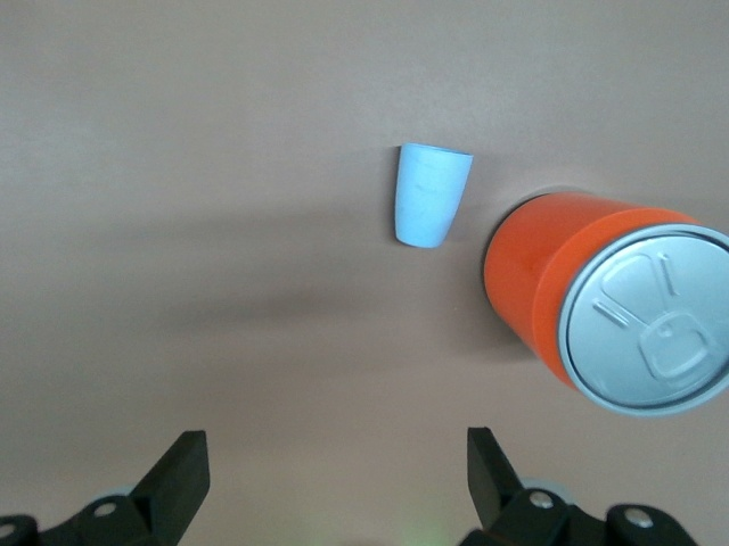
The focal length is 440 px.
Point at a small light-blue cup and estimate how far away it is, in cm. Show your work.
Position in the image: (431, 173)
Opposite edges: (419, 246), (437, 148)
Size in the image = sqrt((437 - 419)^2 + (246 - 148)^2) = 100 px
Real size: about 10.6 cm
Depth = focal length * real size / size in the image = 440 * 10.6 / 100 = 46.6 cm
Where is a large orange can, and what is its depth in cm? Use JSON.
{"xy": [613, 287], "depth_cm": 34.2}
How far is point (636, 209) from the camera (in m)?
0.364
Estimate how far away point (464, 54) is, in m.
0.482
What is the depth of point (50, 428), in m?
0.602
